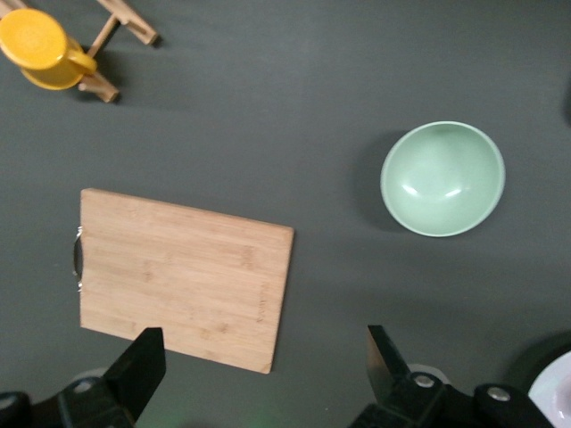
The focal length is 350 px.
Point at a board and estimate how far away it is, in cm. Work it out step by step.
Position in the image: (199, 274)
Opposite edges: (83, 261), (282, 301)
Size in pixels = √((282 − 83)² + (301 − 261)²) = 203 px
Physical size ≈ 32.8 cm
Distance from the camera = focal length × physical size ÷ size in pixels = 350 × 32.8 ÷ 203 = 56.6 cm
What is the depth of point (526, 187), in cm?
43.6
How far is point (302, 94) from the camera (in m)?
0.457
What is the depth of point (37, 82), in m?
0.446
